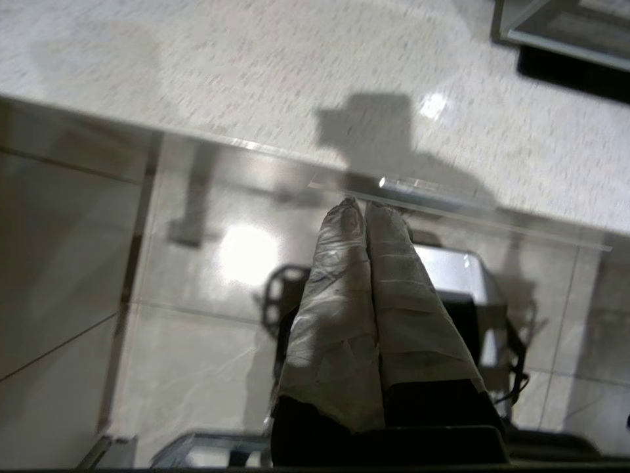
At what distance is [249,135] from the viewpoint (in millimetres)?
332

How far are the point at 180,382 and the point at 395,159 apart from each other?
99.8cm

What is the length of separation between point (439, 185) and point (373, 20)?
0.14 meters

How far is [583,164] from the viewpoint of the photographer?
0.34m

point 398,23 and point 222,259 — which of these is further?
point 222,259

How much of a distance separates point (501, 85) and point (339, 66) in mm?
130

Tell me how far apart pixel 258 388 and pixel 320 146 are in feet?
3.07

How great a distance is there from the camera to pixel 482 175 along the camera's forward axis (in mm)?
341

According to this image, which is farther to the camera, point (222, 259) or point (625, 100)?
point (222, 259)

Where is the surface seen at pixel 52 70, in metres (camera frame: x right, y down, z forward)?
(-0.198, -0.125, 0.322)

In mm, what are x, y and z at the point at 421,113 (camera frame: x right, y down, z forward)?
(84, -97, 336)

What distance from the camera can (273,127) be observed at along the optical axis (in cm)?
33.2

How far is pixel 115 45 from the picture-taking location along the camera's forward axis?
323mm

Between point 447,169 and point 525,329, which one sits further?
point 525,329

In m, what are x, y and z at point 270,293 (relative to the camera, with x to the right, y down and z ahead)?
(-0.115, 0.146, 1.098)

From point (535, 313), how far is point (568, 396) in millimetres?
276

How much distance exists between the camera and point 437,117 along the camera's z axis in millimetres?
336

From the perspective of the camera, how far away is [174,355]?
111.3cm

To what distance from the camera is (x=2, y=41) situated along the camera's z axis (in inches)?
12.56

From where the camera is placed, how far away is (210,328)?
3.634 ft

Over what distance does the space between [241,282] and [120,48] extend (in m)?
0.82
